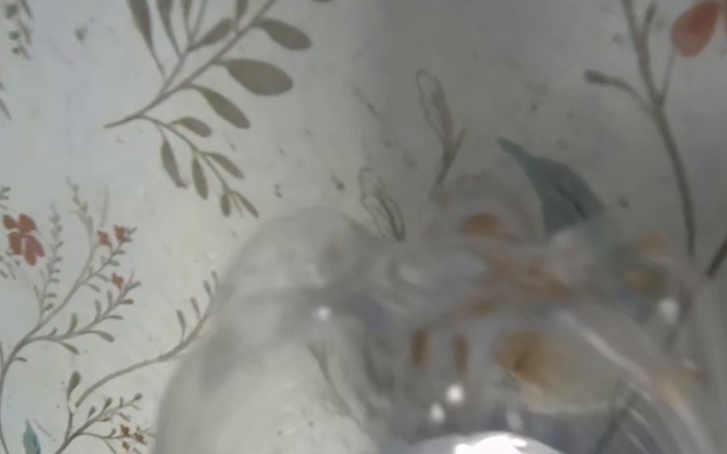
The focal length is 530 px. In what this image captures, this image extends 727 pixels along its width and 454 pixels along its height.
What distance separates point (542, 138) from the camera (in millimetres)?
78

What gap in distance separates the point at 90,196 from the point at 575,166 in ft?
0.372

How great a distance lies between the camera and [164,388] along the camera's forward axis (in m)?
0.150

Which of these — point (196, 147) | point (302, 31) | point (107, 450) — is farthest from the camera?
point (107, 450)

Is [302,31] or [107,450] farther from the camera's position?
[107,450]

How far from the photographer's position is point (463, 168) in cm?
8.6

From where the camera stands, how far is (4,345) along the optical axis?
0.609 ft

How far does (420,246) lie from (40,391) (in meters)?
0.151

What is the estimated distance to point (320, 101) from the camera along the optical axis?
0.321 ft

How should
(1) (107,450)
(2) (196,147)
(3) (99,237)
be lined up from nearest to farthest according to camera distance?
1. (2) (196,147)
2. (3) (99,237)
3. (1) (107,450)

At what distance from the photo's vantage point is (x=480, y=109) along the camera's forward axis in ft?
0.270

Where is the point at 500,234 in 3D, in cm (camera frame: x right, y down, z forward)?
(2.3, 0.1, 8.5)

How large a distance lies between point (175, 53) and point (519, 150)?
0.069m

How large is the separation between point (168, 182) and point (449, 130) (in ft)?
0.219

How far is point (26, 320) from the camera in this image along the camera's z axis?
174mm

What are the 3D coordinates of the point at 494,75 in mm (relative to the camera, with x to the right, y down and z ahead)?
(20, -21, 80)

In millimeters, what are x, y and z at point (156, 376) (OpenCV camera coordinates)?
(-53, 38, 150)

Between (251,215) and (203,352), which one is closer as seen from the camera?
(251,215)

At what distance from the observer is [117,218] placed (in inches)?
5.41

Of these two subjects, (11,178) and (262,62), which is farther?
(11,178)

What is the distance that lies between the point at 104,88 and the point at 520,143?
0.090m

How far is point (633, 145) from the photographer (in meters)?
0.071
